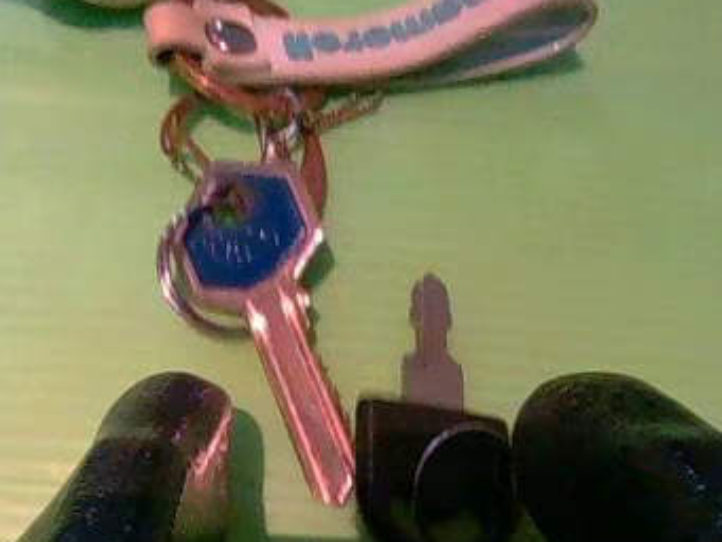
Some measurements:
what is distance of the spot at <447, 324> to the camera
Use inches. Round it. Reply in plain English.
Answer:
Its depth is about 5 inches.
distance from the spot at <401, 435> to the grey strap at <428, 24> in inches? Round it. Reply in plain English.
Answer:
Roughly 3 inches in a straight line.
If I'm looking through this camera, how far away is the blue-headed key at <250, 248> in inches? Round it. Reply in plain English.
Answer:
5 inches or so.
Can you estimate how far the black-headed key at <432, 475> is from the spot at <70, 13> in inches? Round it. Reply in plain English.
Answer:
Close to 4 inches.
The grey strap at <428, 24> and the black-headed key at <432, 475>: which one is nearer to the camera? Reply in plain English.
Answer:
That would be the black-headed key.
Can you measure the spot at <447, 324> to the blue-headed key at <250, 248> in inches? Round it. Reply in plain English.
Answer:
Roughly 1 inch in a straight line.
How distant is the spot at <456, 125> from the spot at <581, 202> in inches? Round it. Reply in plain English.
Answer:
The distance is about 1 inch.
